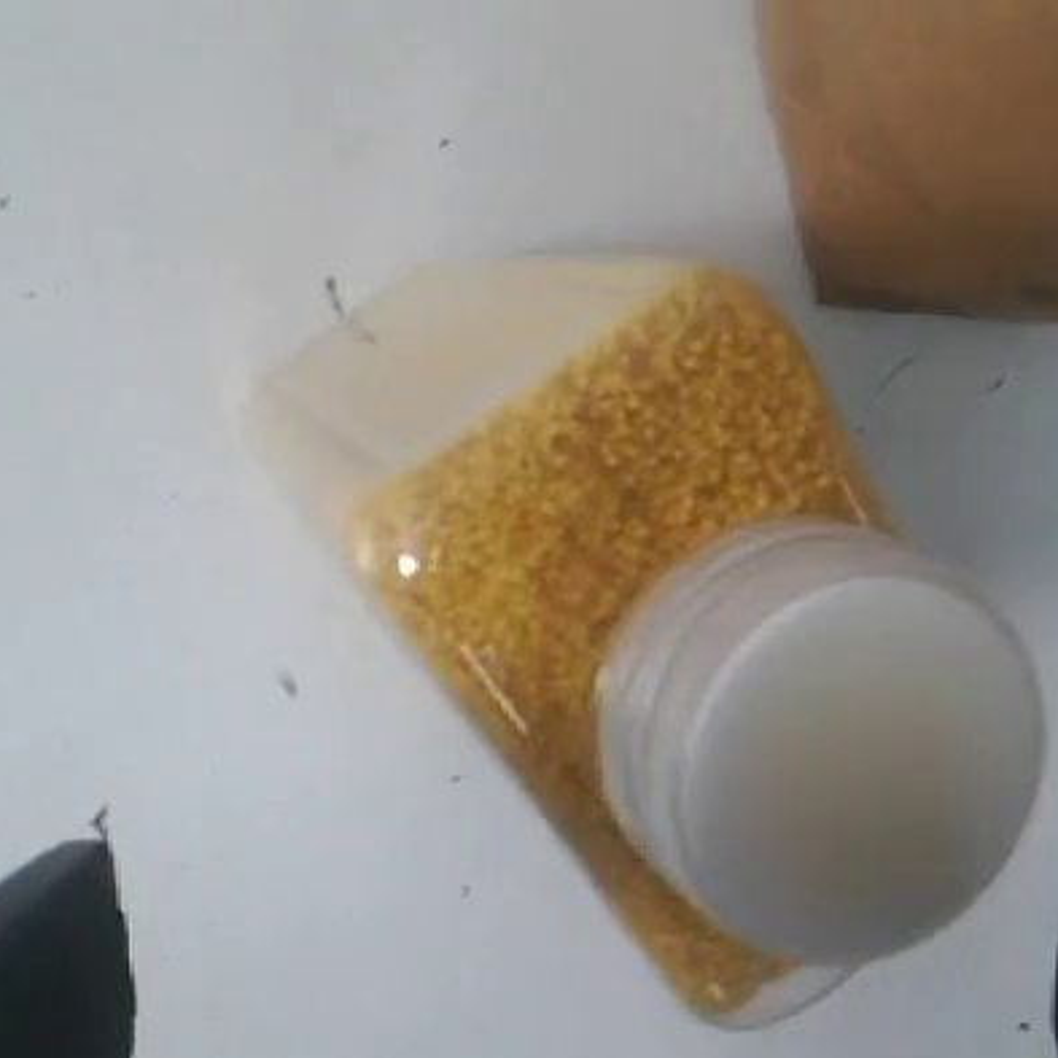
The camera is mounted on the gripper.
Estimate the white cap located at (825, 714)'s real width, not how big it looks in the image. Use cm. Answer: About 4.2 centimetres.
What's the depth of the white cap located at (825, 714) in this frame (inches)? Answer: Depth: 4.8 inches.
